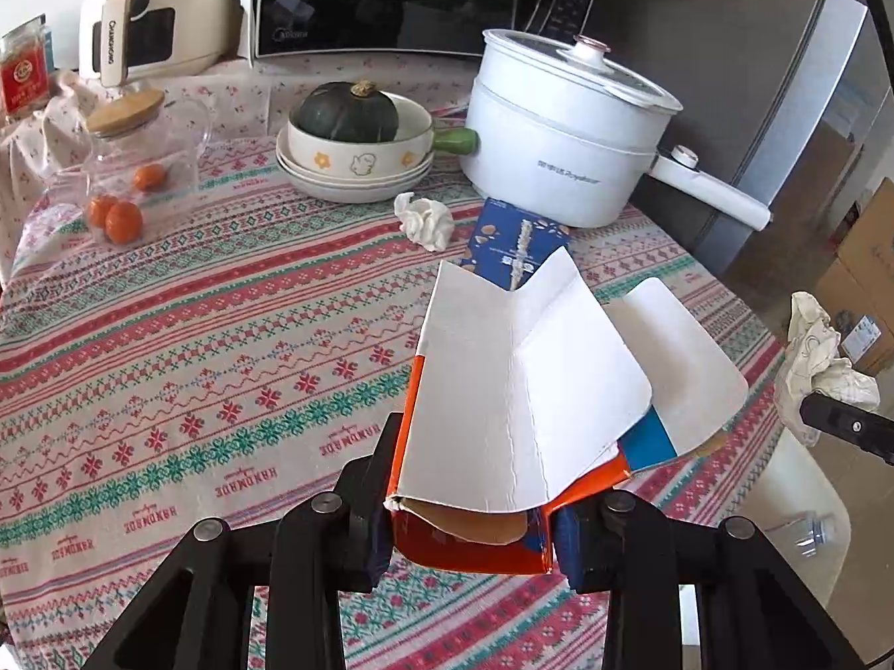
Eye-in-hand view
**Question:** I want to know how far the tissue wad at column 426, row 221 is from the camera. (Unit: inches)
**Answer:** I'd estimate 14.1 inches.

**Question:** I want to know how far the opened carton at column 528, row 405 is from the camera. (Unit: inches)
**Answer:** I'd estimate 3.8 inches.

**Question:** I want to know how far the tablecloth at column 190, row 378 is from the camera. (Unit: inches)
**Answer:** I'd estimate 8.9 inches.

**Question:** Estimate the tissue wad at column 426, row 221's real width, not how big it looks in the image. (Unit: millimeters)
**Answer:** Close to 56 millimeters.

